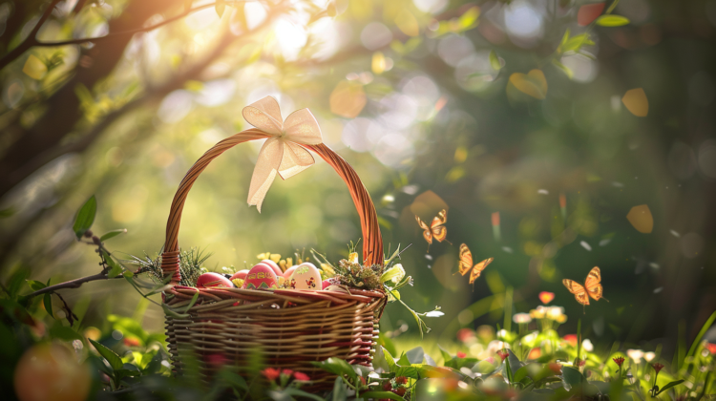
Query: The ribbon tail at pixel (264,171) — real length?
Result: 10.4 cm
Query: Compare the wicker basket at pixel (274,310) with the ribbon tail at pixel (264,171): which one is closer to the camera?
Result: The wicker basket
Query: Could you check which is nearer to the camera, the green leaf at pixel (337,368) or the cream ribbon bow at pixel (280,144)?
Result: The green leaf
